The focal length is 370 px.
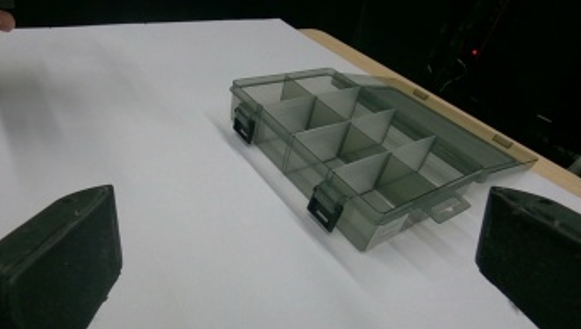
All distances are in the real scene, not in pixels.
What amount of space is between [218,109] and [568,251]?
35.0 cm

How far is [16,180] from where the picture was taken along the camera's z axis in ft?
0.830

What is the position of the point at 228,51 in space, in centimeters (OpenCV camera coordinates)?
(-8.8, -15.8, 51.6)

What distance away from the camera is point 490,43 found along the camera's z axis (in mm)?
1725

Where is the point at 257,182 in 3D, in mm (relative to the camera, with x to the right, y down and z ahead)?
(-28, 15, 304)

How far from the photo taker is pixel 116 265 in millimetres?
80

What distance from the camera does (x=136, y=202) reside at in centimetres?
26.0

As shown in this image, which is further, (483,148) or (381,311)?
(483,148)

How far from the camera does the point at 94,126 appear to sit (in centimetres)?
32.2

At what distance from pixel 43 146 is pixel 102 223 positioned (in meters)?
0.268

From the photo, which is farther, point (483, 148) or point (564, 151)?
point (564, 151)

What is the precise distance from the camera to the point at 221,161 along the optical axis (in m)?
0.317

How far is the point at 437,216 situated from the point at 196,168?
188 mm

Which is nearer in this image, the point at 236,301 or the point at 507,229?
the point at 507,229

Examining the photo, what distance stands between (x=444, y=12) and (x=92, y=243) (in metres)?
2.023

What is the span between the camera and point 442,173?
0.351 metres

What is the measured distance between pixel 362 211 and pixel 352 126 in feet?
0.345

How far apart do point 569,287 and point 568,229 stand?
1.0cm

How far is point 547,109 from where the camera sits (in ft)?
5.229

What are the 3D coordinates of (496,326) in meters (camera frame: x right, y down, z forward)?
(0.131, 0.103, 0.239)

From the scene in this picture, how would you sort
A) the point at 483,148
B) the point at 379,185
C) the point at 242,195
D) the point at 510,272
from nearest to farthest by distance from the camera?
the point at 510,272
the point at 242,195
the point at 379,185
the point at 483,148

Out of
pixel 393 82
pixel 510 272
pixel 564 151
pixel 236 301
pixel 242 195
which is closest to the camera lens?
pixel 510 272

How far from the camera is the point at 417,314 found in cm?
23.3
